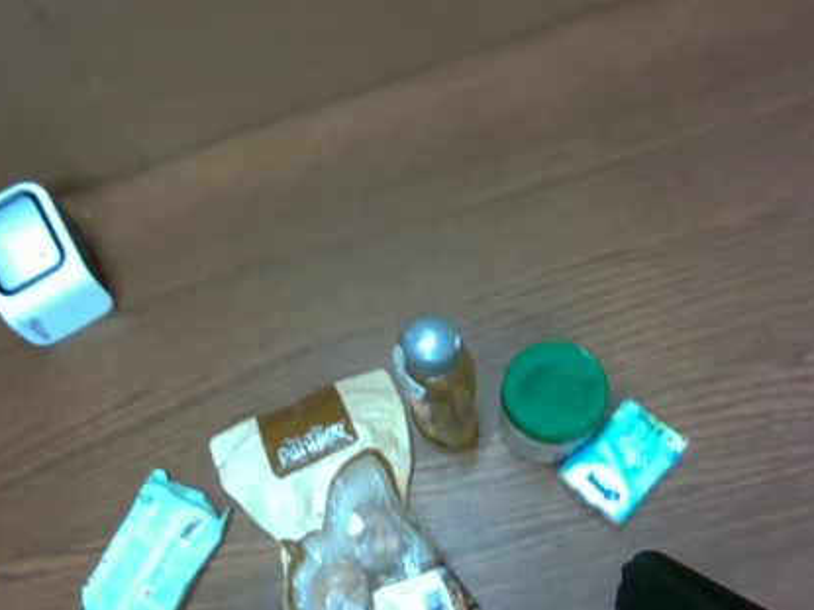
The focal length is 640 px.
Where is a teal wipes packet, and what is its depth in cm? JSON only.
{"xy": [167, 538], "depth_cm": 49.3}
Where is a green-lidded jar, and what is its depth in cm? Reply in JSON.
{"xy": [554, 389], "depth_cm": 40.5}
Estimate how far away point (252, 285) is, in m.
0.587
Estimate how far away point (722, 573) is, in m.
0.418
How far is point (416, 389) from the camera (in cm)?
37.9
